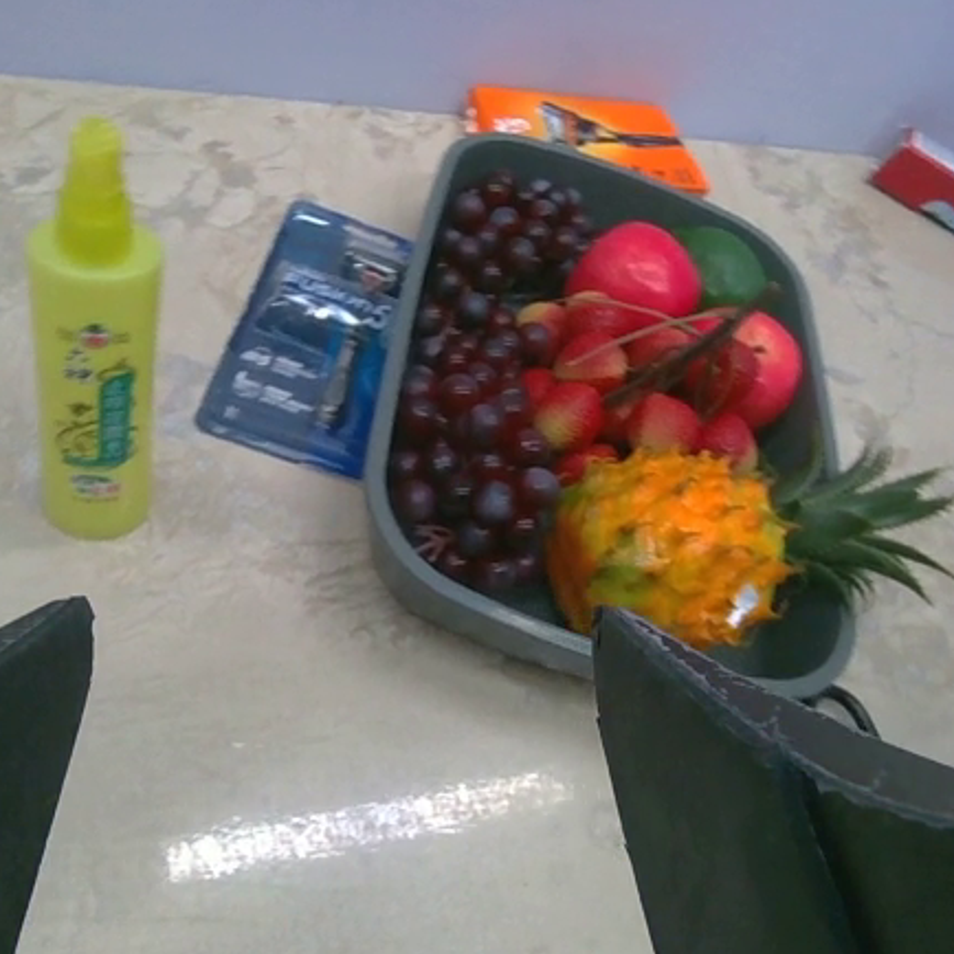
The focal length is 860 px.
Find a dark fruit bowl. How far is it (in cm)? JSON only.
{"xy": [794, 656], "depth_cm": 42.8}
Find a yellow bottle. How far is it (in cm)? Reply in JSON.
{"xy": [95, 260], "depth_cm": 27.0}
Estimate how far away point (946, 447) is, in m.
0.61
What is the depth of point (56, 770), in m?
0.13
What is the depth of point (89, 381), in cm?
30.8
